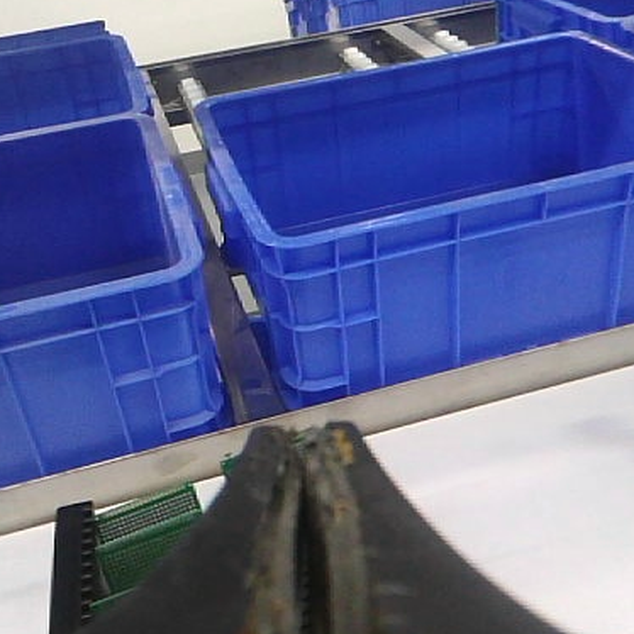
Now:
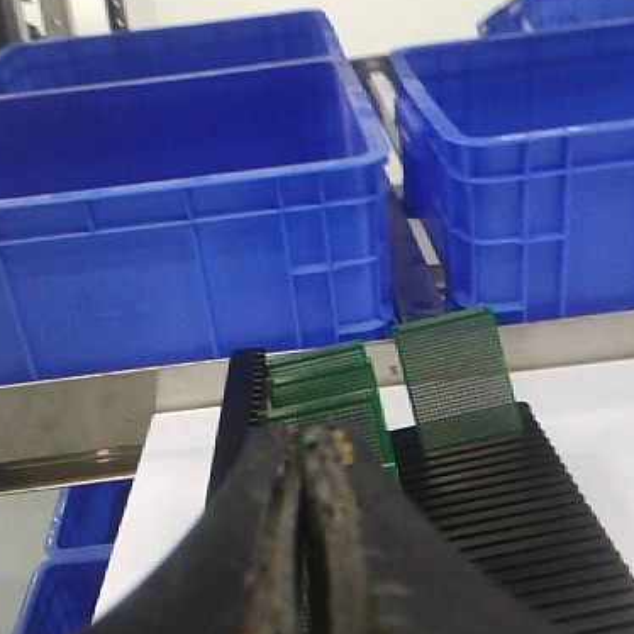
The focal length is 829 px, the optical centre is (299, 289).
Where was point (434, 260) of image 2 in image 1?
[260, 320]
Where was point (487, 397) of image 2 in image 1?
hidden
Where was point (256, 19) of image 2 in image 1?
[51, 48]
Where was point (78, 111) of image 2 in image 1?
out of view
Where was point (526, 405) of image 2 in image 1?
hidden
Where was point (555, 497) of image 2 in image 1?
hidden
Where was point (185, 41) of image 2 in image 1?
out of view
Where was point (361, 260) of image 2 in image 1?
[185, 360]
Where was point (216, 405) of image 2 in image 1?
[49, 520]
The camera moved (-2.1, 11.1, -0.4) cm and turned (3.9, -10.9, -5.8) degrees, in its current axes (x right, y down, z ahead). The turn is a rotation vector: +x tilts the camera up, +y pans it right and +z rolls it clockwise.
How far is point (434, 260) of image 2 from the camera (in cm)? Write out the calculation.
Match in image 1: (260, 320)
Lens distortion: small
With the camera's turn undone = (260, 320) rotated by (-3.9, 10.9, 5.8) degrees = (413, 381)
Disparity in y = 381 − 260 = 121 px
Pixels from centre = 381 − 289 = 92 px
Depth = (focal length × move down − pixels from centre × move ahead) ÷ disparity = (829 × 11.1 − 92 × (-0.4)) ÷ 121 = (9201.9 − (-36.8)) ÷ 121 = 9238.7 ÷ 121 = 76.4 cm
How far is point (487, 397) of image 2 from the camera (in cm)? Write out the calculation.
Match in image 1: hidden, so can't triangulate
Estimated depth ≈ 48.0 cm
